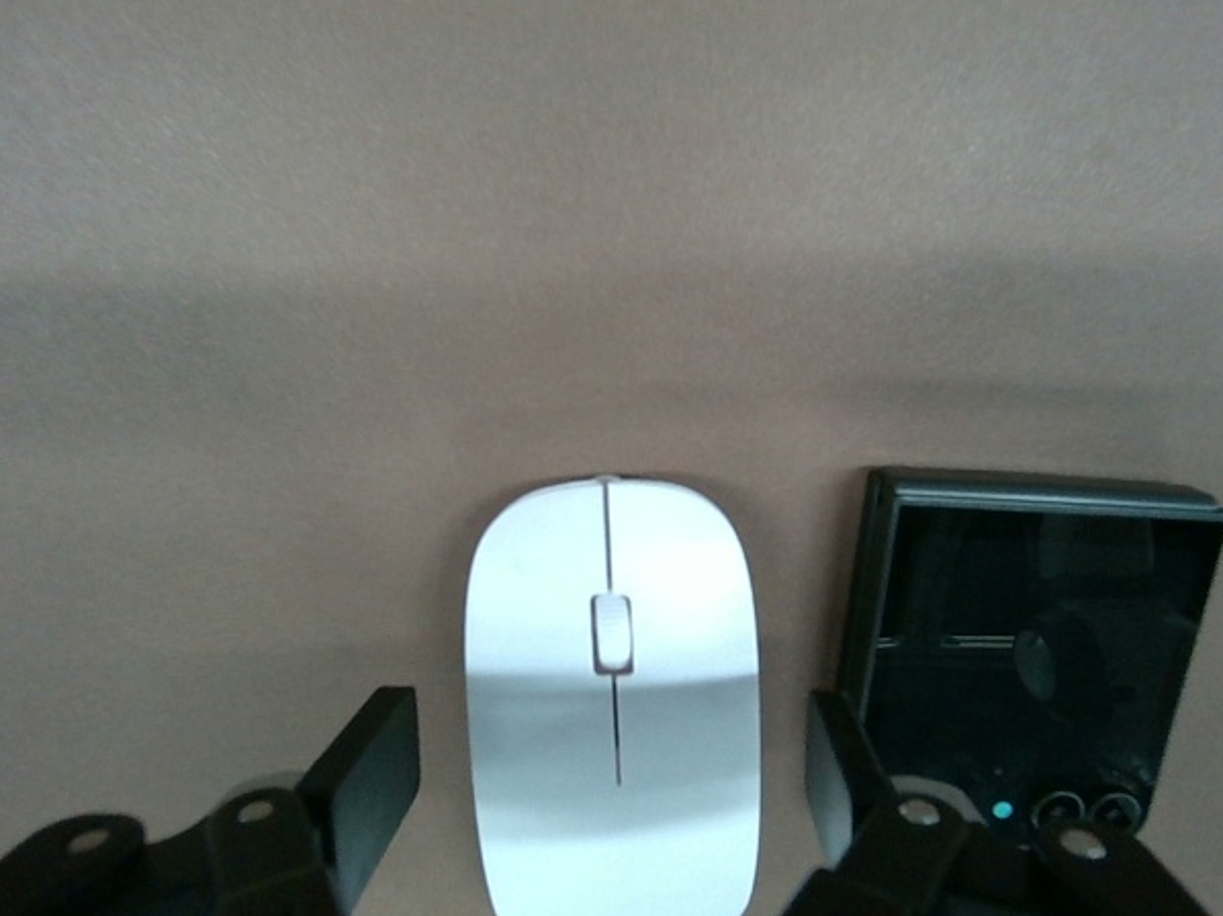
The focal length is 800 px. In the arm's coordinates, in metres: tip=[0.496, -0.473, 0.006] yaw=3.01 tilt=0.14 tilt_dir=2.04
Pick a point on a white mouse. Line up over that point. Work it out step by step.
White mouse: pixel (614, 704)
Spot straight below the gripper: (611, 746)
Gap right in the picture ≈ 0.001 m
Gap up in the picture ≈ 0.014 m
Picture right, in the arm's axes = (cos(yaw), sin(yaw)) = (cos(3.01), sin(3.01)) = (-0.991, 0.131)
Picture up, in the arm's axes = (-sin(yaw), cos(yaw)) = (-0.131, -0.991)
Move = gap right · picture right + gap up · picture up = 0.001 · (-0.991, 0.131) + 0.014 · (-0.131, -0.991) = (-0.003, -0.014) m
New position = tip + move = (0.496, -0.473) + (-0.003, -0.014) = (0.493, -0.487) m
Length of the move = √((-0.003)² + (-0.014)²) = 0.014 m
Lined up before moving (within 0.02 m)? 0.014 < 0.02, so yes
